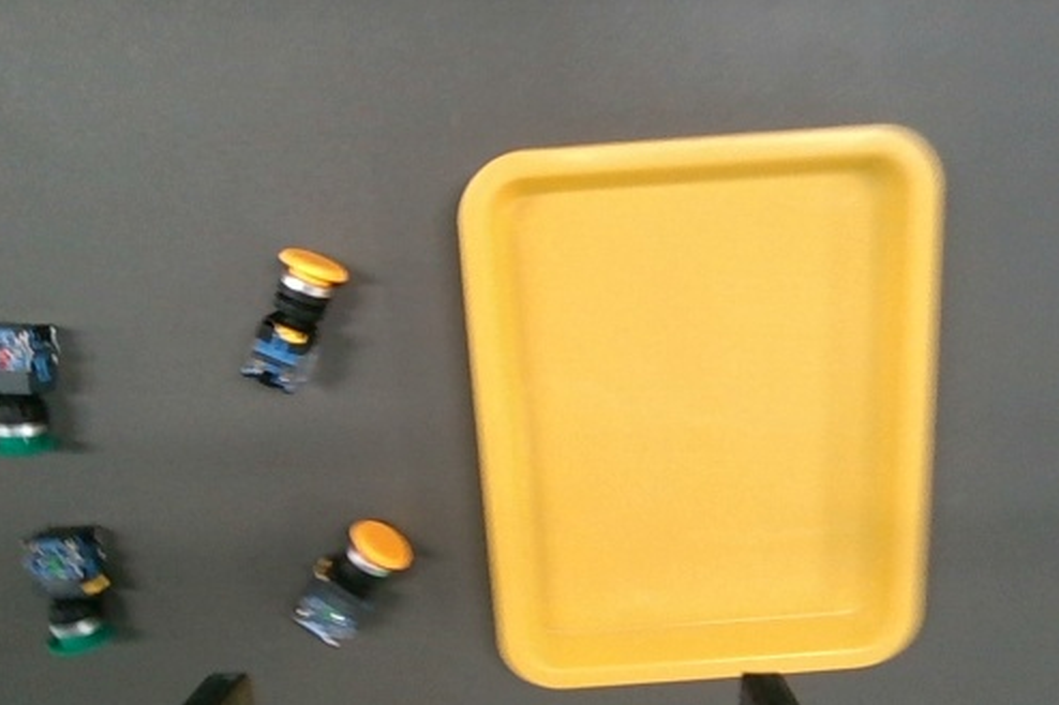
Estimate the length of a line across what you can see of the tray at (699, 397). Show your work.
True size ≈ 33.6 cm
Edge pixels: (696, 137), (734, 676)
Apparent size = √((734 − 696)² + (676 − 137)²) = 540 px
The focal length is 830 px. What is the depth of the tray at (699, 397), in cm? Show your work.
Depth = focal length × true size ÷ apparent size = 830 × 33.6 ÷ 540 = 51.6 cm
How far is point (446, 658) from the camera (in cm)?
56.4
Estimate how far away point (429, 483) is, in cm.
53.0
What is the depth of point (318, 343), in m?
0.51
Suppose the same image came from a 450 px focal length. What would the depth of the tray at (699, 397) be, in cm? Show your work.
Depth = focal length × true size ÷ apparent size = 450 × 33.6 ÷ 540 = 28.0 cm
